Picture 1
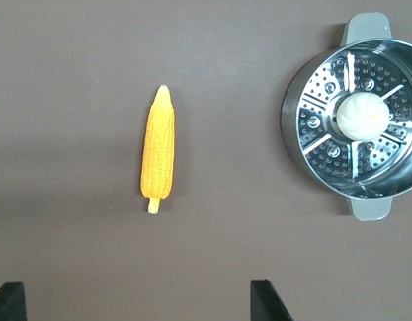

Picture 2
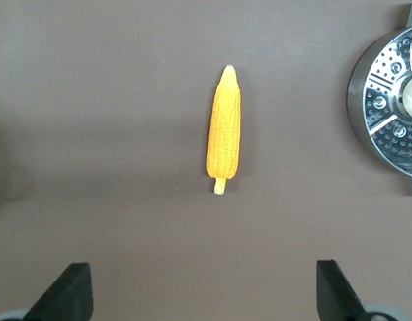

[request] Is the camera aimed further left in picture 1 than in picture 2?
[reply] no
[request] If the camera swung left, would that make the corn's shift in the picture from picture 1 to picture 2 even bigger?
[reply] yes
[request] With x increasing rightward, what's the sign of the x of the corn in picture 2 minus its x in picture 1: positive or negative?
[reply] positive
